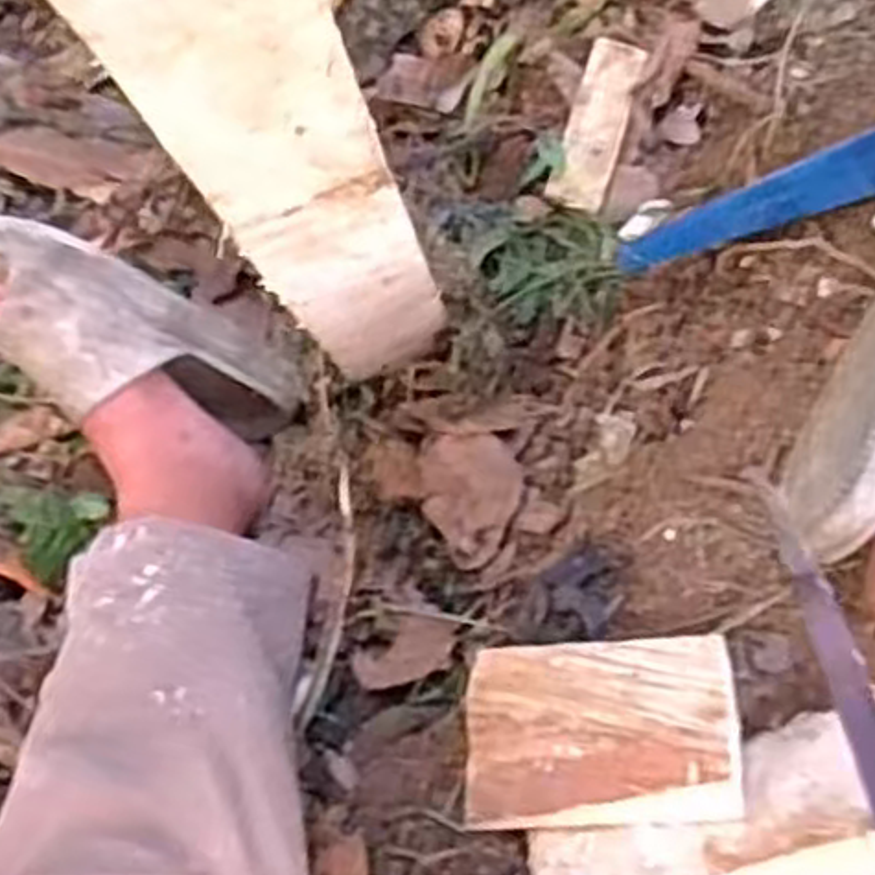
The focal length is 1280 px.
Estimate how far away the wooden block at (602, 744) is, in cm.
65.7
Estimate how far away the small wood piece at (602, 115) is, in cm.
115.6
